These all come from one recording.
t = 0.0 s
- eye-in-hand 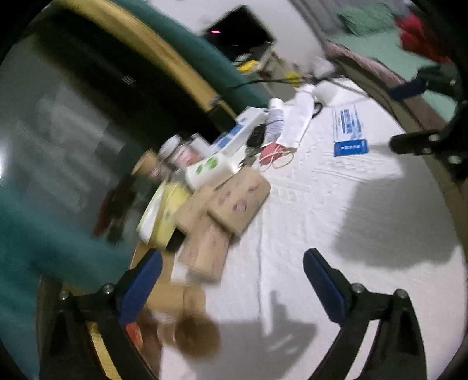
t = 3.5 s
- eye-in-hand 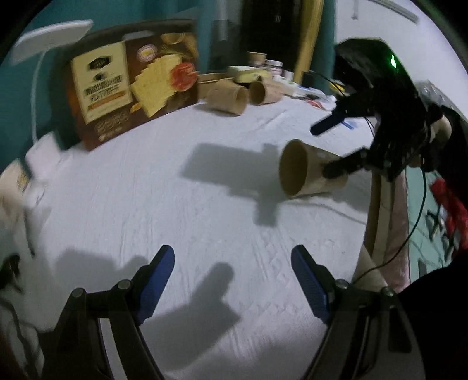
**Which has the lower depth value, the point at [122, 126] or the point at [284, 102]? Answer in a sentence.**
Looking at the point at [122, 126] and the point at [284, 102], the camera sits closer to the point at [122, 126].

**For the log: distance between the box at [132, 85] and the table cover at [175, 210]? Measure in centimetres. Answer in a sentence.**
The real-world distance between the box at [132, 85] and the table cover at [175, 210] is approximately 30.7 centimetres.

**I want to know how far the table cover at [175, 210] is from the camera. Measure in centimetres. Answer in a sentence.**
The estimated depth of the table cover at [175, 210] from the camera is 21.1 centimetres.

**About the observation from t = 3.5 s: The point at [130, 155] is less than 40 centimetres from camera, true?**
yes

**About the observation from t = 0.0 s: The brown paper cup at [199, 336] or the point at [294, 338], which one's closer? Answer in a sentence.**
Between the point at [294, 338] and the brown paper cup at [199, 336], the one that comes first in depth is the point at [294, 338].

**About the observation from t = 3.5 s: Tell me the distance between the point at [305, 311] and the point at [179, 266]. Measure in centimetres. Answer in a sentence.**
Going straight from the point at [305, 311] to the point at [179, 266] covers 13.3 centimetres.

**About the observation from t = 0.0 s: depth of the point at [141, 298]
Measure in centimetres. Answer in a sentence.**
In camera coordinates, the point at [141, 298] has a depth of 7.5 centimetres.

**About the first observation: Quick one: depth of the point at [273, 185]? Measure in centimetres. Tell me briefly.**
The depth of the point at [273, 185] is 28.0 centimetres.

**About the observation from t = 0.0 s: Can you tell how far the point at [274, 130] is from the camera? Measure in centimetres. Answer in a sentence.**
In camera coordinates, the point at [274, 130] has a depth of 32.1 centimetres.

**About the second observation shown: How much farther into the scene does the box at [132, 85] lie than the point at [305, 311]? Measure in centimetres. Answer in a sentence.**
The box at [132, 85] sits deeper in the scene than the point at [305, 311], by 14.5 centimetres.

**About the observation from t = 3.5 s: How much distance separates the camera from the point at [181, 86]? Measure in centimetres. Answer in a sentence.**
The z-distance from the camera to the point at [181, 86] is 38.2 centimetres.

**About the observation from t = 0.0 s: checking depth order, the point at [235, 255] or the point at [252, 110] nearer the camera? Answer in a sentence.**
Out of the point at [235, 255] and the point at [252, 110], closest to the camera is the point at [235, 255].

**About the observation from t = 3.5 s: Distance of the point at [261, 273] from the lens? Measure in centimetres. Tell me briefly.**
The depth of the point at [261, 273] is 16.6 centimetres.

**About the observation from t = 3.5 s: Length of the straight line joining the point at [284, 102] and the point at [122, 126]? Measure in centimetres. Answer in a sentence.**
Between the point at [284, 102] and the point at [122, 126], the distance is 47.4 centimetres.

